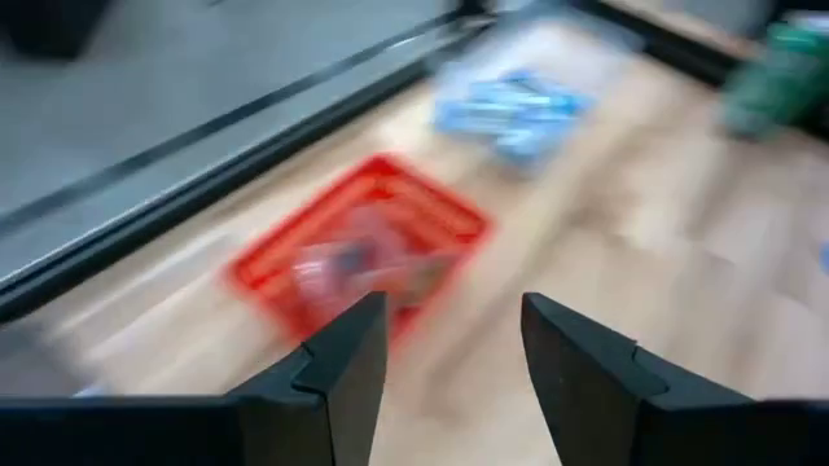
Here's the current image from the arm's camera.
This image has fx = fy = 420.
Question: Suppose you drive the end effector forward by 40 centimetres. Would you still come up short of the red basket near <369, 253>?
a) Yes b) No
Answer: b

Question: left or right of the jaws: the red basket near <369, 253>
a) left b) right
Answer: a

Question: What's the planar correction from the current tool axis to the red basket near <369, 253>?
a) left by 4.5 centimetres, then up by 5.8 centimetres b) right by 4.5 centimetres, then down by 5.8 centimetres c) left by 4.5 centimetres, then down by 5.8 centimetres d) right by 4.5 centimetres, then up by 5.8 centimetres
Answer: c

